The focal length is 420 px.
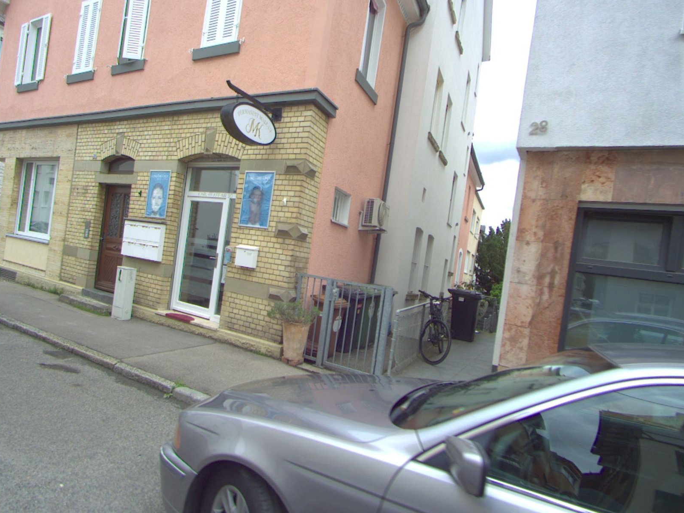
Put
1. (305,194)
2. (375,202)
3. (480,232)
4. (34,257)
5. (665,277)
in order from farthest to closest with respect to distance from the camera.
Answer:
(480,232)
(34,257)
(375,202)
(305,194)
(665,277)

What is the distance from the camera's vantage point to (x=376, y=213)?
8347mm

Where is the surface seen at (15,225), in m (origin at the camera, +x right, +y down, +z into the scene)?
(-8.80, -0.82, 10.88)

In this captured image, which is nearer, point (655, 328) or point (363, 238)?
point (655, 328)

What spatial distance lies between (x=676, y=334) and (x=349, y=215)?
5.10 metres

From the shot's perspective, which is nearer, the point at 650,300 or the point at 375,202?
the point at 650,300

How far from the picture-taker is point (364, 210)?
8.64m

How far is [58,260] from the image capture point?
30.8 feet

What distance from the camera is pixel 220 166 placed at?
7376 millimetres

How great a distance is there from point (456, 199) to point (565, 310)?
429 inches

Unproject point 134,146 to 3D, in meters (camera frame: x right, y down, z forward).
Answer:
(-4.18, -2.12, 8.31)

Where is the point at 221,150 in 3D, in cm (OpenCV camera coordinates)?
(-206, -174, 714)

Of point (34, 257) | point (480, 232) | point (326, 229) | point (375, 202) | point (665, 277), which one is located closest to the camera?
point (665, 277)

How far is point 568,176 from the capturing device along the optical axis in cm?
461

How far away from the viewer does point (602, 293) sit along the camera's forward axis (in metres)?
4.52

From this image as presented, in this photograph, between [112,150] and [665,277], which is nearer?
[665,277]

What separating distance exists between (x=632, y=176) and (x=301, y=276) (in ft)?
13.7

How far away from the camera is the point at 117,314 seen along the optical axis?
7.56 metres

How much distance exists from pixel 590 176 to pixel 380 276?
5.50 m

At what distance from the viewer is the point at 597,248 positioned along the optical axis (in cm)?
473

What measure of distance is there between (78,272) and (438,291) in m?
10.4

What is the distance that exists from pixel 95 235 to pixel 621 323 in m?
9.37

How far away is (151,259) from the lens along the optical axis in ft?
25.1
